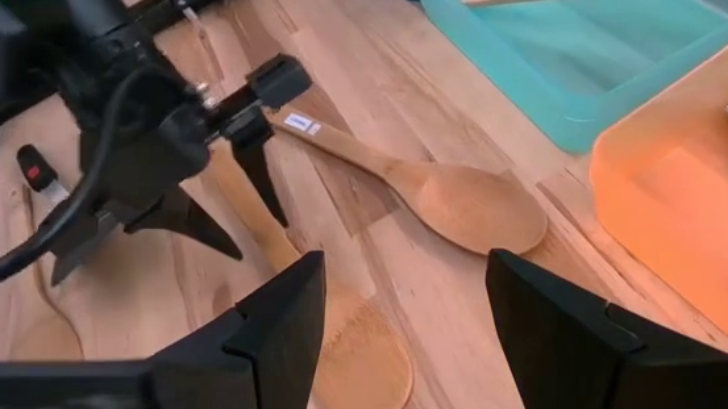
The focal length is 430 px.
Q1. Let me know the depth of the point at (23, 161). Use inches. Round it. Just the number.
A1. 19

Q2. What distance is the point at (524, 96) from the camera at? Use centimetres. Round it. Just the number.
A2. 31

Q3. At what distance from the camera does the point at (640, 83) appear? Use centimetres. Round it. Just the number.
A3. 24

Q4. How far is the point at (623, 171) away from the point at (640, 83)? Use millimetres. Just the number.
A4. 55

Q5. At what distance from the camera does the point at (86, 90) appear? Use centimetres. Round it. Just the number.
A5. 21

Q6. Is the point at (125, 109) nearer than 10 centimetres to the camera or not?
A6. No

